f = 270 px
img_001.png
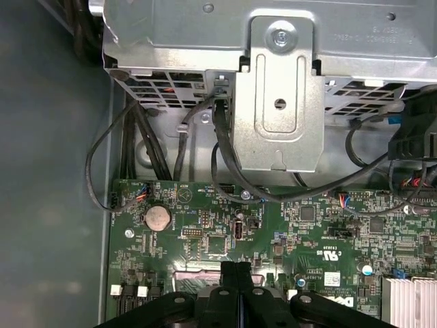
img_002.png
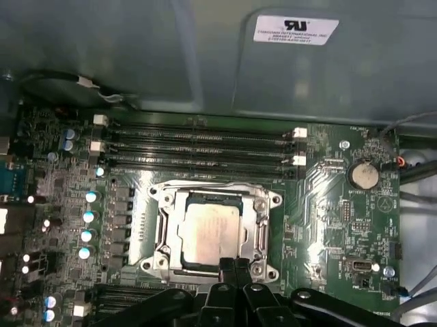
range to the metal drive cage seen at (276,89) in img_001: 14.5 cm
